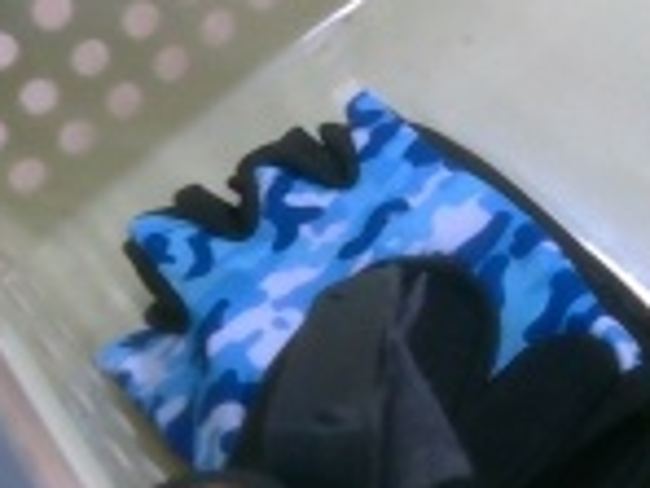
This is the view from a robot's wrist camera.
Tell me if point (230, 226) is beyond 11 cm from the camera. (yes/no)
yes

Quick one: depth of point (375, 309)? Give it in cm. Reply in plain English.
I'd say 9.5 cm.

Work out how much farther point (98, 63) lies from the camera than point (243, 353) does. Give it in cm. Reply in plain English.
Point (98, 63) sits 4.6 cm further back.

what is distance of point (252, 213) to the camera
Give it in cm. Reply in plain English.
Estimated at 21.3 cm.

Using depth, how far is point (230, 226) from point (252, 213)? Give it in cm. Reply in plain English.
~0.6 cm

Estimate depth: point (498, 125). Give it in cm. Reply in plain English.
It's 23.6 cm away.

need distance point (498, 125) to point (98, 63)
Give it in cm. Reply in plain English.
About 9.8 cm.

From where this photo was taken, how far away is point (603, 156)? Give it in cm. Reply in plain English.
About 22.2 cm.

